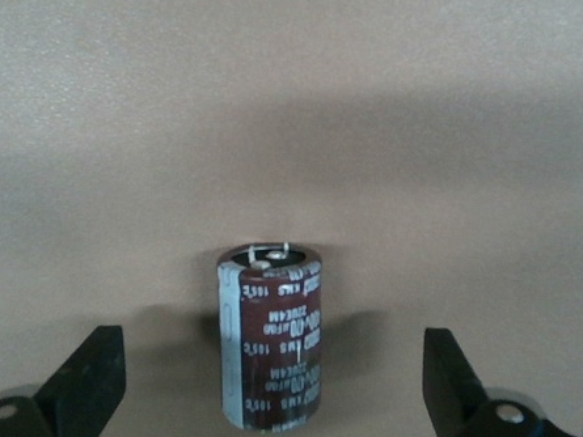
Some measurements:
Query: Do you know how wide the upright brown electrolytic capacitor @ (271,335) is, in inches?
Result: Roughly 1.1in.
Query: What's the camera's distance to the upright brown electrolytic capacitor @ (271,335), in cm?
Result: Roughly 13.5cm.
